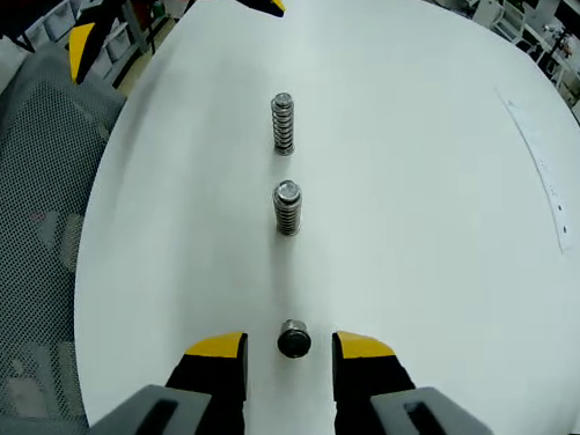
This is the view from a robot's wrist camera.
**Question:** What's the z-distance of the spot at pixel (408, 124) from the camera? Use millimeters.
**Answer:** 221 mm.

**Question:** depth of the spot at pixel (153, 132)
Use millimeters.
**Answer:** 218 mm.

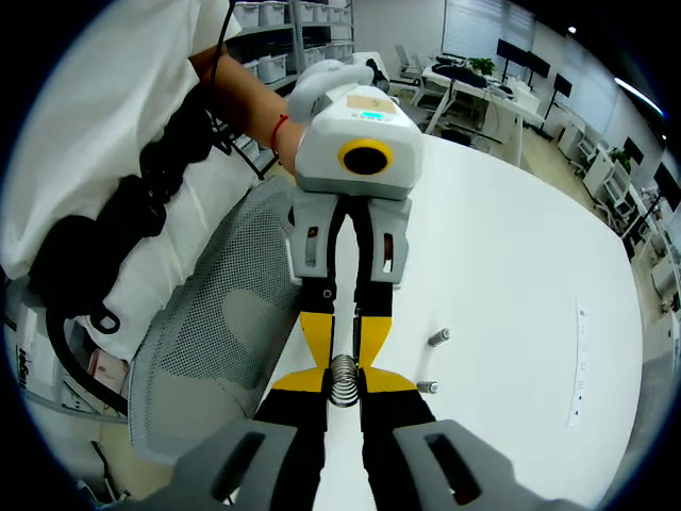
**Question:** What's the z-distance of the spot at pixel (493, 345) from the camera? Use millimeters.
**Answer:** 291 mm.

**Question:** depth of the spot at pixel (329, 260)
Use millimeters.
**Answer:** 149 mm.

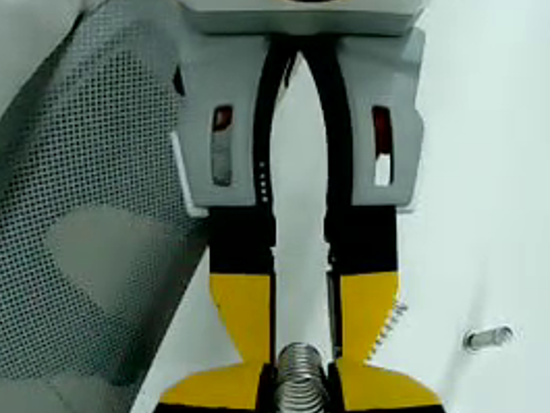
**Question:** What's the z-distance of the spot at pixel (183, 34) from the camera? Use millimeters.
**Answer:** 141 mm.

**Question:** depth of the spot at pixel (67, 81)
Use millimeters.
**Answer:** 258 mm.

